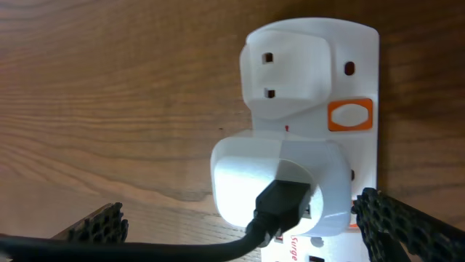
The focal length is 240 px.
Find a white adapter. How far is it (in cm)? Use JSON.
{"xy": [309, 57], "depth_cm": 11.6}
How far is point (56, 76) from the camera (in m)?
0.259
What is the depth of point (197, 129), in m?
0.189
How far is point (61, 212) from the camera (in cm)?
31.1
